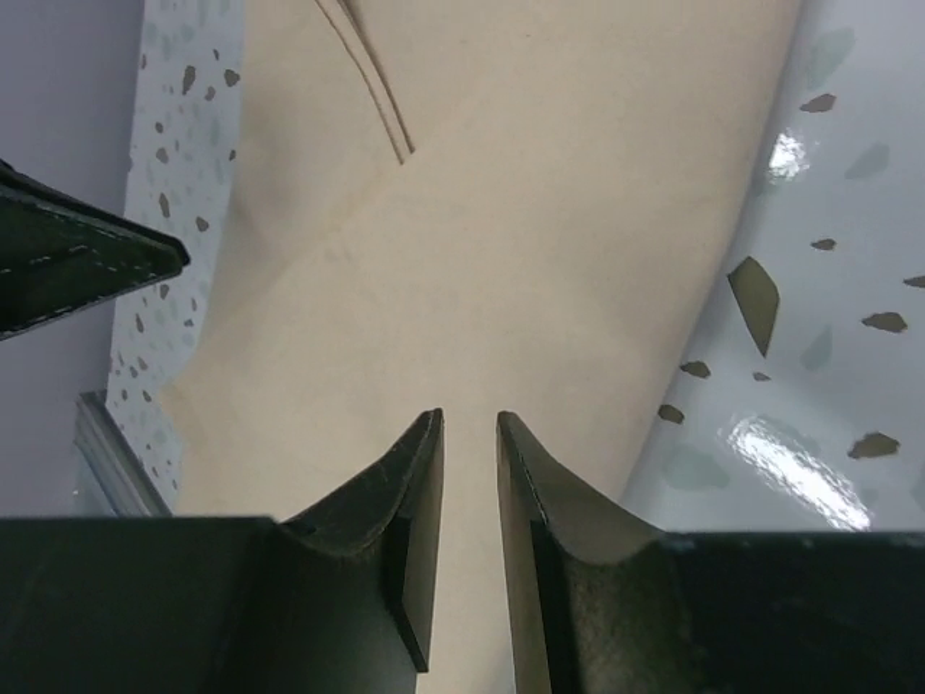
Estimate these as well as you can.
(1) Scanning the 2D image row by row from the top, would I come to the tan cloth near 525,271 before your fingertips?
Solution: Yes.
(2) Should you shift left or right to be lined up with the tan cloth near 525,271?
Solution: The tan cloth near 525,271? right.
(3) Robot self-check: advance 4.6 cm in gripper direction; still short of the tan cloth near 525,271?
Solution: yes
